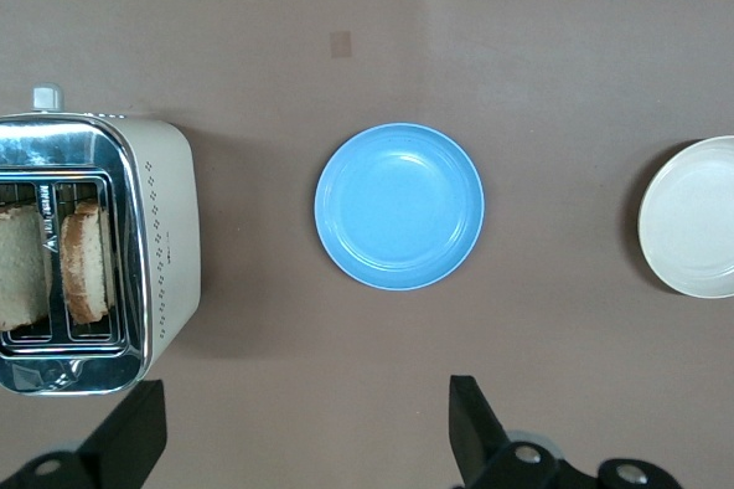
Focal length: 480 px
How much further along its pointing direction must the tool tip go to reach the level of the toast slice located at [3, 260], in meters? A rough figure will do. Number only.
0.22
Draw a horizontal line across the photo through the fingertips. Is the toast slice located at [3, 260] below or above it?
above
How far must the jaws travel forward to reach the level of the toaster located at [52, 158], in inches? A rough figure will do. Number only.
9
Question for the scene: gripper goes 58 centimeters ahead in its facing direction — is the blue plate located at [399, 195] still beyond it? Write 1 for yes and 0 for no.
0
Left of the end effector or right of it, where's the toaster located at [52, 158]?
left
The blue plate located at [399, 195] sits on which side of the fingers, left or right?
right
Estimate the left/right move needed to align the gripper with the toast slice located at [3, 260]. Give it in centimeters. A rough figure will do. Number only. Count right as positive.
-26
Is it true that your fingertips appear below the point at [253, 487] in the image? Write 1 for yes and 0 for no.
0
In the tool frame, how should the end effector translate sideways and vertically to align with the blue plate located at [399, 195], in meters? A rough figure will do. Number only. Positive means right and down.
0.08, -0.04
